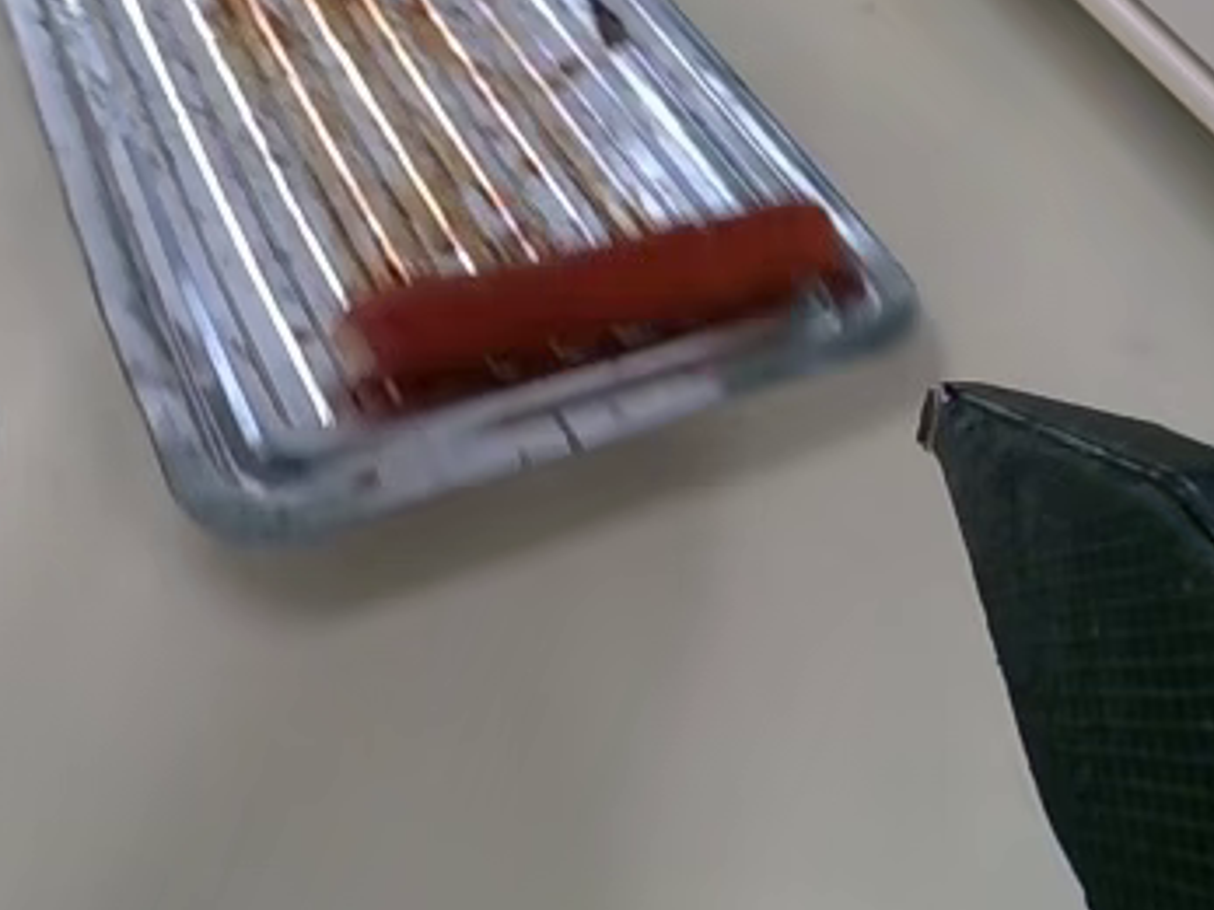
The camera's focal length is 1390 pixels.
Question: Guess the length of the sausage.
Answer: About 9.4 cm

